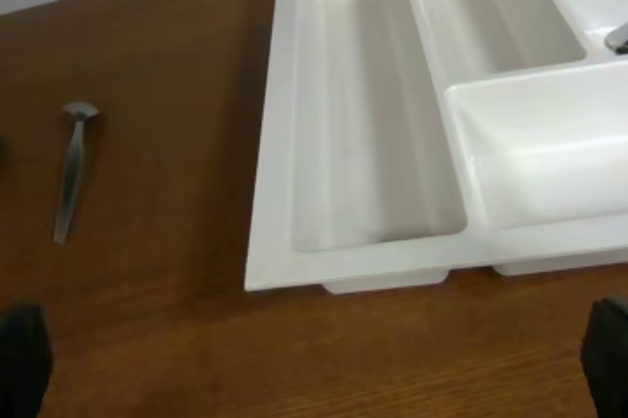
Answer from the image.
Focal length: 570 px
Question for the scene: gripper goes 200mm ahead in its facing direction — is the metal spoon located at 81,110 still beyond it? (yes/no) yes
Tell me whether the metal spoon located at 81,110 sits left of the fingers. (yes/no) yes
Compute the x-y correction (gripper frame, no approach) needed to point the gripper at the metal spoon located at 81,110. left by 175mm / down by 95mm
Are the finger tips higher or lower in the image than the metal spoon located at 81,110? lower
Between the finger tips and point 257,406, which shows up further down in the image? point 257,406
